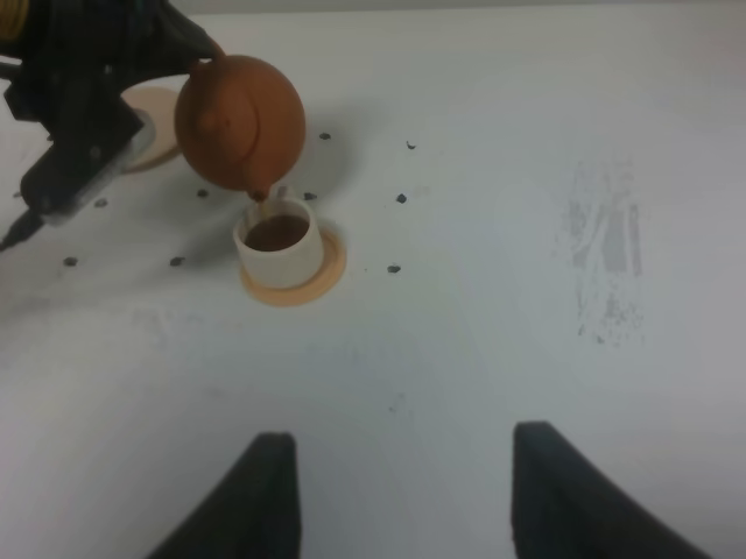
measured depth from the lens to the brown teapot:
15.3 inches
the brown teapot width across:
2.9 inches
